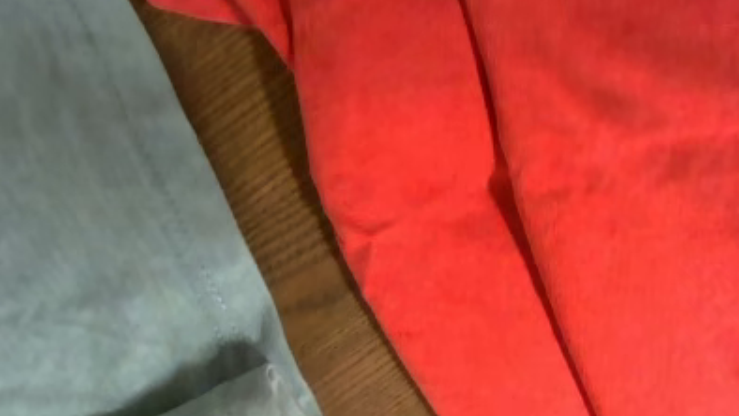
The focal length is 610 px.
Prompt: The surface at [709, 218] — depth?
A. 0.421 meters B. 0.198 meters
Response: B. 0.198 meters

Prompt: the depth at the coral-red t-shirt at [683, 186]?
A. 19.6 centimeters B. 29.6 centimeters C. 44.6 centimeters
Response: A. 19.6 centimeters

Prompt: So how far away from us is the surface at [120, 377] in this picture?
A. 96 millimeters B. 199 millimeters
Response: B. 199 millimeters

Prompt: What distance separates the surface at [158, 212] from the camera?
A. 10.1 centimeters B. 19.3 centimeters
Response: B. 19.3 centimeters

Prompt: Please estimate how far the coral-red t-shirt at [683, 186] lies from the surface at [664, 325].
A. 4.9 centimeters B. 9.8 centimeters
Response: A. 4.9 centimeters

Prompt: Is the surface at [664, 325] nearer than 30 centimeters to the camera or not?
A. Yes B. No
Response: A. Yes

